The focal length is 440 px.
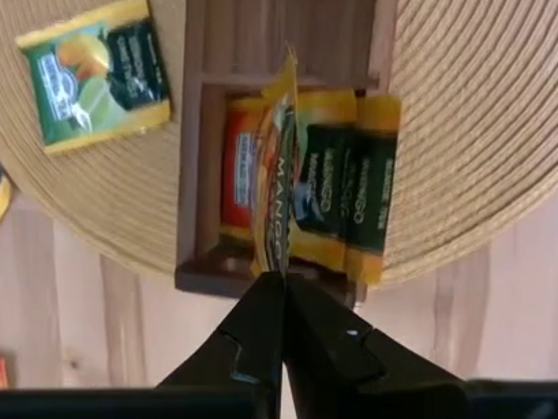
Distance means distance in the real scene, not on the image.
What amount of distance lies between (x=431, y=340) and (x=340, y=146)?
117 millimetres

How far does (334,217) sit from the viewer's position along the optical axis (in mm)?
169

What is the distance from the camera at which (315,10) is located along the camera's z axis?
20.3 cm

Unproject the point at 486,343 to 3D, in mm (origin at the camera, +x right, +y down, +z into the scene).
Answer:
(99, 64, 218)

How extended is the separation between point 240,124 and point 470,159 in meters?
0.105

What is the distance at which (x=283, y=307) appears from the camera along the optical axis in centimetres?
8.6

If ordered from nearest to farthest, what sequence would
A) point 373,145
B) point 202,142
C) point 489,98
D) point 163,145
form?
1. point 373,145
2. point 202,142
3. point 489,98
4. point 163,145

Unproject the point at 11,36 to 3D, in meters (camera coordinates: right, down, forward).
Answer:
(-0.149, -0.096, 0.237)

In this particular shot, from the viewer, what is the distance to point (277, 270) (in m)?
0.108

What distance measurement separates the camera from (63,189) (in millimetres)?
243

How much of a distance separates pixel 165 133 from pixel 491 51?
0.157 meters

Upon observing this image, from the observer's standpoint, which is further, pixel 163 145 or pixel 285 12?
pixel 163 145

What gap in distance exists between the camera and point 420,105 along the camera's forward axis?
0.684 ft

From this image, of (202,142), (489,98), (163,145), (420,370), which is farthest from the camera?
(163,145)

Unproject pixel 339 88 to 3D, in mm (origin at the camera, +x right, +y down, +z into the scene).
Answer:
(22, -44, 165)

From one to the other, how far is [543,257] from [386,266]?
0.069 meters

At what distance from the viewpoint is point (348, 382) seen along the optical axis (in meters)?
0.063

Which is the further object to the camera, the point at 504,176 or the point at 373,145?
the point at 504,176

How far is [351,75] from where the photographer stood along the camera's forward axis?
0.203 m

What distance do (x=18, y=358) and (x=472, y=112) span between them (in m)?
0.291

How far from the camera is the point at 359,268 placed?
164 millimetres

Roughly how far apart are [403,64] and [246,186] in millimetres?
90

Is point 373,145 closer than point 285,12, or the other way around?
point 373,145
